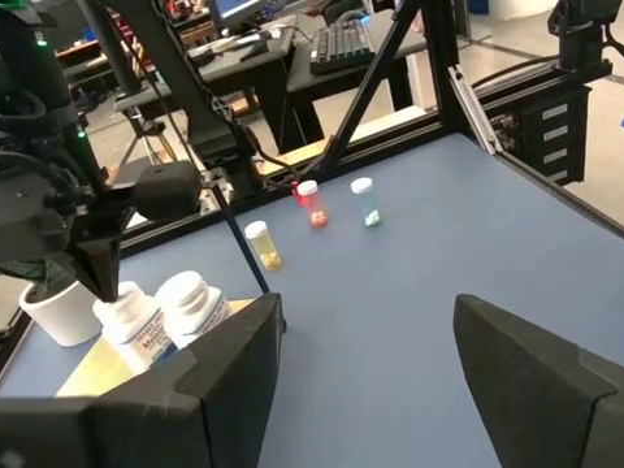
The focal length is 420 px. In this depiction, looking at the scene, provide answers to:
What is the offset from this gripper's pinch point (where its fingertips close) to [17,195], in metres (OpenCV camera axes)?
(-0.184, -0.042, 0.138)

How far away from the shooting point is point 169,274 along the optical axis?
0.625 meters

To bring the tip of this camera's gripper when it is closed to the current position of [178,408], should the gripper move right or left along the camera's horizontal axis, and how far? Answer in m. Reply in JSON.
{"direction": "left", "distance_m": 0.032}

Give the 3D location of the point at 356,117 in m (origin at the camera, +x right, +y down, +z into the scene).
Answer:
(0.071, -0.184, 0.664)

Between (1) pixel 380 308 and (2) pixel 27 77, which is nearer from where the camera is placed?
(2) pixel 27 77

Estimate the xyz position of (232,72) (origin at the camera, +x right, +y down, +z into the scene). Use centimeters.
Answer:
(-19.3, -39.3, 103.2)

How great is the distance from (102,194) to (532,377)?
318 millimetres

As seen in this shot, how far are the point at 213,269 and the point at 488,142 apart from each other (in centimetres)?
44.3

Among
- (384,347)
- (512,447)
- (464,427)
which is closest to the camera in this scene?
(512,447)

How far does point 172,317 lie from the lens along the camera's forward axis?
0.326m

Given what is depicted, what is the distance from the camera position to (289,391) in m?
0.388

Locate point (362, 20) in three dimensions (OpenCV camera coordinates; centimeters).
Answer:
(15.1, -64.3, 125.9)

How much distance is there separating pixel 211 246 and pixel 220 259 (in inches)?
1.94

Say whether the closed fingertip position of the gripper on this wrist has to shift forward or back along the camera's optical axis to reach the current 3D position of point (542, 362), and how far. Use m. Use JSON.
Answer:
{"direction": "back", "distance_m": 0.042}

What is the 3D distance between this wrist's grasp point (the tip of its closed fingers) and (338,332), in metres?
0.329

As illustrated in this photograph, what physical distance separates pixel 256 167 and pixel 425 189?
0.278 metres

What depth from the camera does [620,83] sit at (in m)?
2.269

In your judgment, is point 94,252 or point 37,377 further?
point 37,377

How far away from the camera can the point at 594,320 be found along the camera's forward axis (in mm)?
344

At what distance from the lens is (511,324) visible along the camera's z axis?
0.083m

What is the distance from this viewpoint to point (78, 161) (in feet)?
0.978

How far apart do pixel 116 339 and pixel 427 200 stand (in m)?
0.404

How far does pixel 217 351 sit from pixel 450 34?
0.668 meters

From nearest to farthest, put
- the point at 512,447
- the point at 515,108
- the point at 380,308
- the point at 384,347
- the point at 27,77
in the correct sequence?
1. the point at 512,447
2. the point at 27,77
3. the point at 384,347
4. the point at 380,308
5. the point at 515,108

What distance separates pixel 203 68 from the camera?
110.3 cm

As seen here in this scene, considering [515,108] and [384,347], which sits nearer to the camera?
[384,347]

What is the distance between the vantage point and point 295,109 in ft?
3.616
